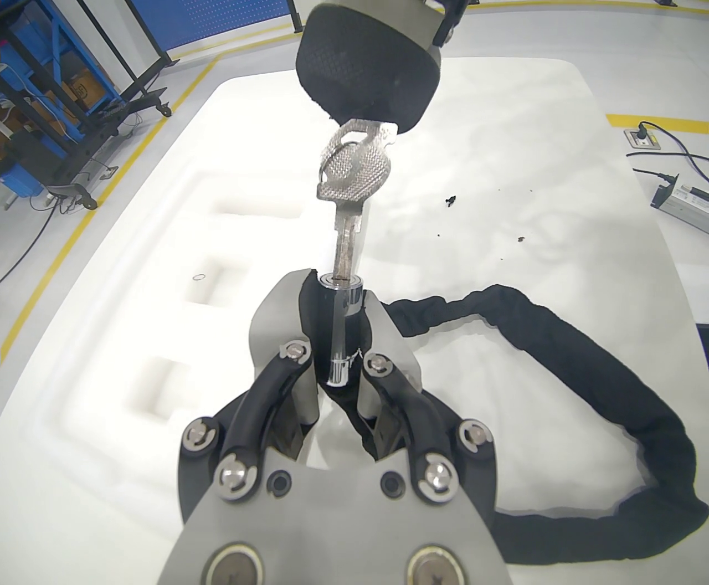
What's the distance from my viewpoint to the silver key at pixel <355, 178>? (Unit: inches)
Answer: 3.5 in
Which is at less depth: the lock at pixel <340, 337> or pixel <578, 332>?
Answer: the lock at pixel <340, 337>
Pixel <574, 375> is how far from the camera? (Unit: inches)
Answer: 6.5 in
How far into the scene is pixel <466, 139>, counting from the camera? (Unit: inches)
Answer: 11.9 in
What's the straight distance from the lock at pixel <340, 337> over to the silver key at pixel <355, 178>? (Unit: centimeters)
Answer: 5.7 cm
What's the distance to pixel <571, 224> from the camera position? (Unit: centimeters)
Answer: 22.7 cm
